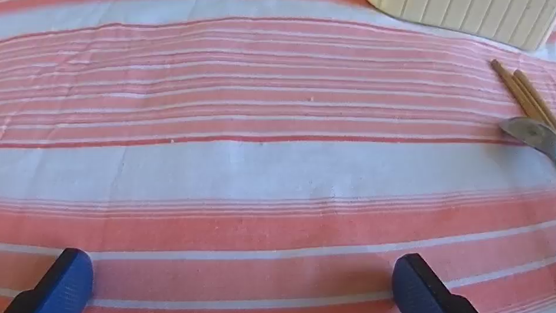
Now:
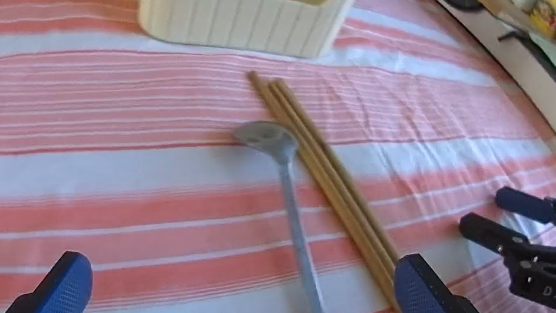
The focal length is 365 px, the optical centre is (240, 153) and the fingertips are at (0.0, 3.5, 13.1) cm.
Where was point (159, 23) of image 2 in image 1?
out of view
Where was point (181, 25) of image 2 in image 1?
[419, 1]
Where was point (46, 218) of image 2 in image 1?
[320, 231]
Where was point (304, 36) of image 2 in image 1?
[530, 27]
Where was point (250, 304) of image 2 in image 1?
out of view
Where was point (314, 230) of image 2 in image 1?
out of view
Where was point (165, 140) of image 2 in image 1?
[439, 133]
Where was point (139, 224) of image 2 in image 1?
[434, 237]
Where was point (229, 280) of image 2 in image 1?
[519, 302]
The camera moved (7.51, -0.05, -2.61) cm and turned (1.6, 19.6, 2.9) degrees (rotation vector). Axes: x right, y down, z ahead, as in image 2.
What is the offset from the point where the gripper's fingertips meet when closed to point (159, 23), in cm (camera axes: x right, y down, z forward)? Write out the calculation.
In image 1: out of view, so can't triangulate
Estimated depth ≈ 24.0 cm
Right of the camera ≈ -5.7 cm
Down from the camera ≈ -9.0 cm
From the fingertips = (right, down, depth) − fingertips = (-5.7, -9.0, 24.0) − (0.0, 3.5, 13.1) = (-5.7, -12.5, 10.9) cm
Is that point where the fingertips would close? no
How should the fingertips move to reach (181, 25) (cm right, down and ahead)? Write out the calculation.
In image 1: (419, 1)
Lens distortion: too large to triangulate
Estimated depth ≈ 24.1 cm
Right of the camera ≈ -4.1 cm
Down from the camera ≈ -8.9 cm
From the fingertips = (right, down, depth) − fingertips = (-4.1, -8.9, 24.1) − (0.0, 3.5, 13.1) = (-4.1, -12.4, 11.0) cm
Is that point where the fingertips would close? no
